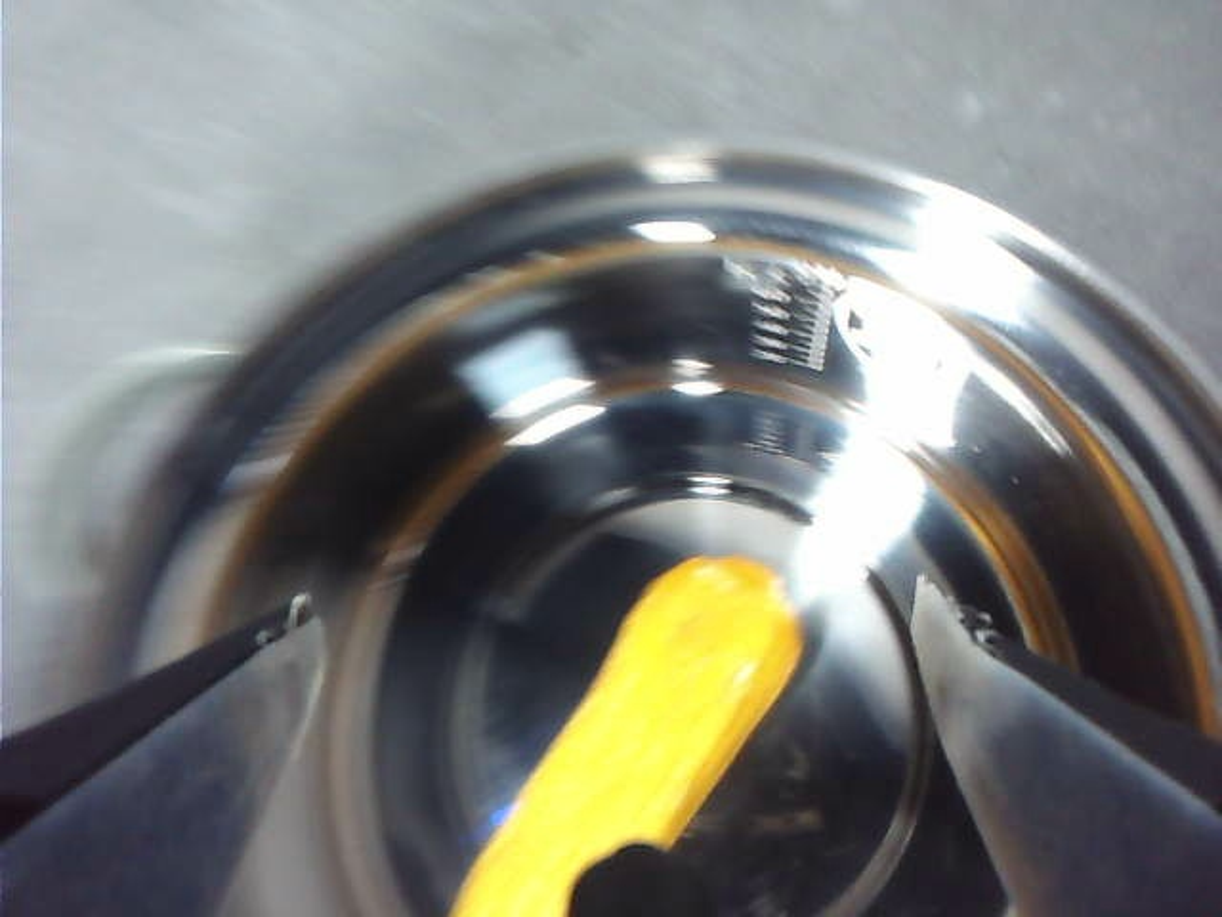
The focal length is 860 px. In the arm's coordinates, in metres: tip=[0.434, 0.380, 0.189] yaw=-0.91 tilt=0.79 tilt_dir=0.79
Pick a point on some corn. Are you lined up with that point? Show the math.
Corn: at (640, 736)
Spot straight below the gripper: (662, 691)
Gap right in the picture ≈ -0.005 m
Gap up in the picture ≈ -0.010 m
Picture right, in the arm's axes = (cos(yaw), sin(yaw)) = (cos(-0.91), sin(-0.91)) = (0.614, -0.790)
Picture up, in the arm's axes = (-sin(yaw), cos(yaw)) = (0.790, 0.614)
Move = gap right × picture right + gap up × picture up = -0.005 × (0.614, -0.790) + (-0.010) × (0.790, 0.614) = (-0.011, -0.002) m
Goal = tip + move = (0.434, 0.380) + (-0.011, -0.002) = (0.423, 0.378) m
Distance to move = √((-0.011)² + (-0.002)²) = 0.011 m
Lined up (within 0.02 m)? 0.011 < 0.02, so yes
